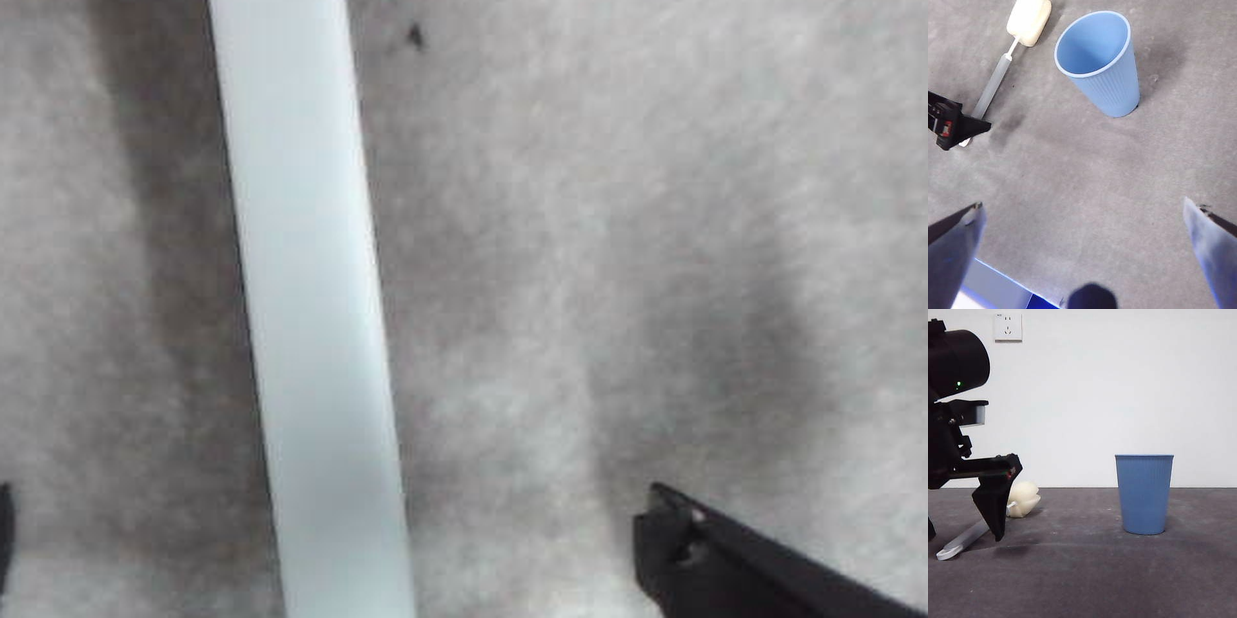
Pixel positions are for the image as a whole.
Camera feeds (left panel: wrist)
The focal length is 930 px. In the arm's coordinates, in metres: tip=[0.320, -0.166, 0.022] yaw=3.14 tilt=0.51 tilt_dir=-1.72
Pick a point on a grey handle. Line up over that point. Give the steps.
Grey handle: at (305, 351)
Where the gripper would land: (330, 518)
Offset right in the image: about -0.004 m
Offset up in the image: about 0.023 m
Image right, in the arm's axes = (cos(yaw), sin(yaw)) = (cos(3.14), sin(3.14)) = (-1.000, 0.002)
Image up, in the arm's axes = (-sin(yaw), cos(yaw)) = (-0.002, -1.000)
Move = offset right * image right + offset up * image up = -0.004 * (-1.000, 0.002) + 0.023 * (-0.002, -1.000) = (0.004, -0.023) m
Goal = tip + move = (0.320, -0.166) + (0.004, -0.023) = (0.324, -0.189) m
Distance to move = sqrt(0.004^2 + (-0.023)^2) = 0.023 m
Lined up before moving (within 0.02 m)? 0.023 >= 0.02, so no
